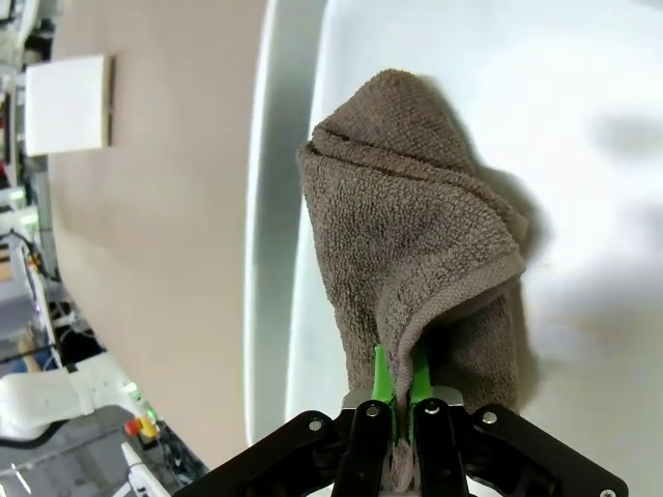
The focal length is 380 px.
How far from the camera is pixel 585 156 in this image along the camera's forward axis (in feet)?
0.352

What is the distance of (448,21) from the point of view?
4.95 inches

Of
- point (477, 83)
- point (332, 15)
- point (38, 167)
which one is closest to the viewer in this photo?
point (477, 83)

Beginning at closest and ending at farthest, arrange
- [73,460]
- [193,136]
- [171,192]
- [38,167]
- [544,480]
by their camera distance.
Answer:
1. [544,480]
2. [193,136]
3. [171,192]
4. [38,167]
5. [73,460]

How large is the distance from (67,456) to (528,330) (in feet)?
13.069

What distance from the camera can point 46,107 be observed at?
316mm

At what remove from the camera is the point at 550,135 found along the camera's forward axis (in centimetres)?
11.4

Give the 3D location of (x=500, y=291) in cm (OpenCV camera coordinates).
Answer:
(5.9, 1.1, 11.8)

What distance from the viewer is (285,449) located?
3.42 inches

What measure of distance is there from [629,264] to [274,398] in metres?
0.214

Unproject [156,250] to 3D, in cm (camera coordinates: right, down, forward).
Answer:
(-15.5, -0.9, 32.5)

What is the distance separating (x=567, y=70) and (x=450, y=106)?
0.162 feet

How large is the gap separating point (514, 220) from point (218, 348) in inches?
9.53

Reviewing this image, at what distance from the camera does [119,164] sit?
354mm

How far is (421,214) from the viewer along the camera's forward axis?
4.91 inches

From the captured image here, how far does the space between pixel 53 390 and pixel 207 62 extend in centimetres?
70.8

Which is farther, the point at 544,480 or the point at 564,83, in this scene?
the point at 564,83

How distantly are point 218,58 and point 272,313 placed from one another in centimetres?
16.7

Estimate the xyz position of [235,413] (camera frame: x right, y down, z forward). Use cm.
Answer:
(-7.7, 13.1, 29.8)

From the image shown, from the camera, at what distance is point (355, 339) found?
15.3cm

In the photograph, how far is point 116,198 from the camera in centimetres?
37.4

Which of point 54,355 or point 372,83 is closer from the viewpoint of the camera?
point 372,83

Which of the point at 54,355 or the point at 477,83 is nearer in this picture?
the point at 477,83
